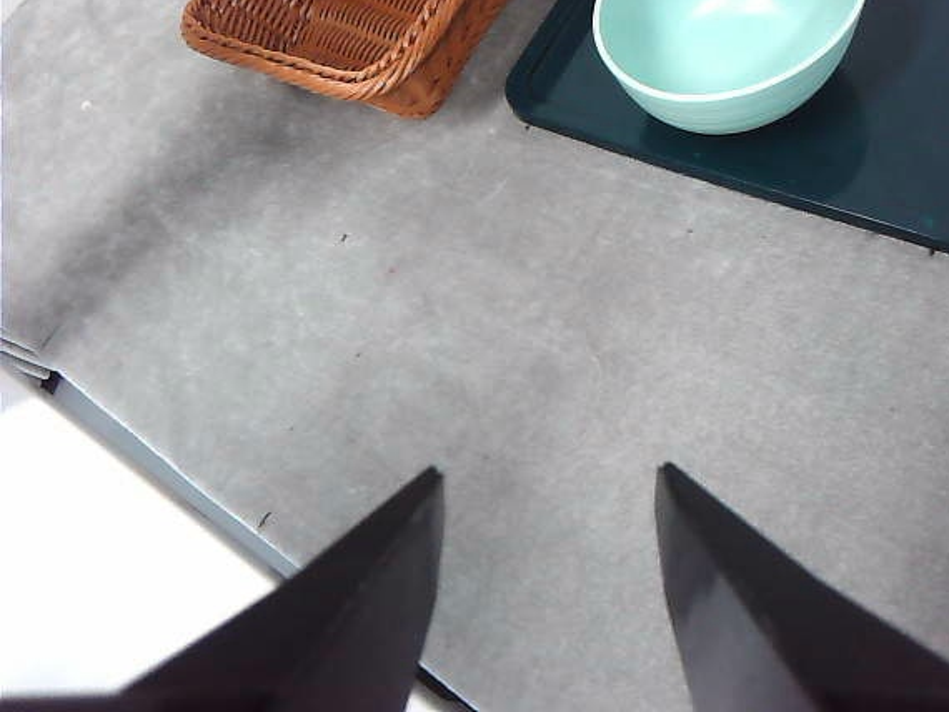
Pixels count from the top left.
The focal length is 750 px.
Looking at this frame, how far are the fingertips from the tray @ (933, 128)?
The tray is 29.4 centimeters away.
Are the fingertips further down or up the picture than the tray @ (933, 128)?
In the picture, the fingertips appear further down.
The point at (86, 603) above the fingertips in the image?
No.
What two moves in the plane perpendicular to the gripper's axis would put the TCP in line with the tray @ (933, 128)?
Go 17.1 centimeters right and 2.6 centimeters up.
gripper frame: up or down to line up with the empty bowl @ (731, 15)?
It's up.
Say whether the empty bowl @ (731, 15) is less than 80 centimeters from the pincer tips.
Yes
